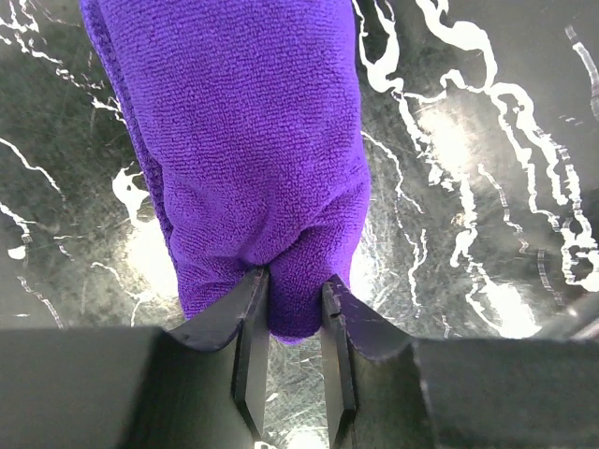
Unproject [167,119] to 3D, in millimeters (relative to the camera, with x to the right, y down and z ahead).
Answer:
(-42, -35, 115)

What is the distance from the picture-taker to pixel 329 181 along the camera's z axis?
0.123 meters

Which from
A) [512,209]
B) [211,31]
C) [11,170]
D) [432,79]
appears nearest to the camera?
[211,31]

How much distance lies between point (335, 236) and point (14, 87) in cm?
14.6

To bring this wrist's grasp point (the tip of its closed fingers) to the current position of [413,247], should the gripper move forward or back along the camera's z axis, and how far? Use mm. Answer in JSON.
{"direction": "forward", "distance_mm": 47}

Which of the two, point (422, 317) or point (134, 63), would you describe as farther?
point (422, 317)

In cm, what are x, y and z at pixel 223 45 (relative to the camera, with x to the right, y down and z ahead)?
(-2.3, -5.4, 10.7)

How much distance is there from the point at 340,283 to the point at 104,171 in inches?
4.63

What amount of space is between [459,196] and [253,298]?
140 mm

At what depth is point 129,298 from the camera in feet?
0.570

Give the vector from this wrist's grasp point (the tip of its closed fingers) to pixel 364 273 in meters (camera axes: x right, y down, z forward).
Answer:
(0.036, 0.005, 0.044)

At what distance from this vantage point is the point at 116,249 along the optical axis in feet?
0.553

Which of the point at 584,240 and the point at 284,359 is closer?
the point at 284,359

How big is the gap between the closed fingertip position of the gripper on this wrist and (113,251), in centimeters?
8.8

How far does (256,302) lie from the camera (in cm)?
10.1

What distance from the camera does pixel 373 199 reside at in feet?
0.614

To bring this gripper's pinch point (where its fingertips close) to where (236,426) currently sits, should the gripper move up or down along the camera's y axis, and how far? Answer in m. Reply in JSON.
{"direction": "down", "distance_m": 0.020}

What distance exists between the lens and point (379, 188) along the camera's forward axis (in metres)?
0.186

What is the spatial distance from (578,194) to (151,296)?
0.793ft

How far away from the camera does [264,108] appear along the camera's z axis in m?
0.114

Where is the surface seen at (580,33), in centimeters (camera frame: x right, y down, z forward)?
(14.8, -10.3, 19.1)

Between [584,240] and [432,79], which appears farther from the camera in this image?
[584,240]

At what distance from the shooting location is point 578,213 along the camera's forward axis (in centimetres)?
21.2

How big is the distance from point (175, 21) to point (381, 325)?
100 millimetres

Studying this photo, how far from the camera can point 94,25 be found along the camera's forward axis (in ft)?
0.398

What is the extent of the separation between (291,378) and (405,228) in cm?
10.1

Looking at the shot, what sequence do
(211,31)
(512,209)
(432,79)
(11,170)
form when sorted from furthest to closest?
(512,209) → (432,79) → (11,170) → (211,31)
